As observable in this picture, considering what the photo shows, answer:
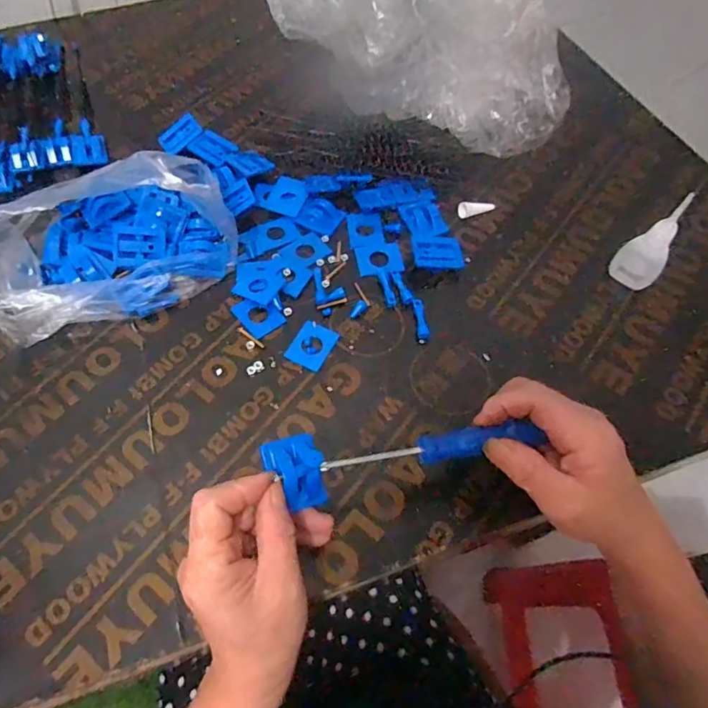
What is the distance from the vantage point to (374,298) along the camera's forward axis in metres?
0.46

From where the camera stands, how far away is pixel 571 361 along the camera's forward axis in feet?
1.46

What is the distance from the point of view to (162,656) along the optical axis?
12.42 inches

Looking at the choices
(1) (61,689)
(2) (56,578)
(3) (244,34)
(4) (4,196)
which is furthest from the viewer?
(3) (244,34)

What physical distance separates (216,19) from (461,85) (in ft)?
1.26

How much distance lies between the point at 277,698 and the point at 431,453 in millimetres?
164

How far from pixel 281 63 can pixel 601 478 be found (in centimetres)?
58.1

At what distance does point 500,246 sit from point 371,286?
135 millimetres

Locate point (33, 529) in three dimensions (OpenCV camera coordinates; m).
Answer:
(-0.227, 0.125, 0.342)

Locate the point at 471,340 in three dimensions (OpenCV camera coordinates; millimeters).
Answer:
(97, -11, 449)

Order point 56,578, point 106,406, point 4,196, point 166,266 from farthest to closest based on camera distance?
point 4,196, point 166,266, point 106,406, point 56,578

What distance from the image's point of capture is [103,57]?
63.3 centimetres

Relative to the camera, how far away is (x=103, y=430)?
380 mm

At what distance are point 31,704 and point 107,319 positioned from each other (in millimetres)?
278

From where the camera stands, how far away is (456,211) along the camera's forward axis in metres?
0.52

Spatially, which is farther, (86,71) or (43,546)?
(86,71)

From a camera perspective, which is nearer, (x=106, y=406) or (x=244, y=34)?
(x=106, y=406)

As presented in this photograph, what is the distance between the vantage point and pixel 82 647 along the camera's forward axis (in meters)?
0.31

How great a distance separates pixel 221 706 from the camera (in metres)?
0.27

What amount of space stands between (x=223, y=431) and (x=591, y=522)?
25.2 centimetres

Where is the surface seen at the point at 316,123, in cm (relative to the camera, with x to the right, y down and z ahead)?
(-4.2, -24.8, 55.8)

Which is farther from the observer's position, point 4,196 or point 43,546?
point 4,196

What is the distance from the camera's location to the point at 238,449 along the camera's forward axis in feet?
1.25
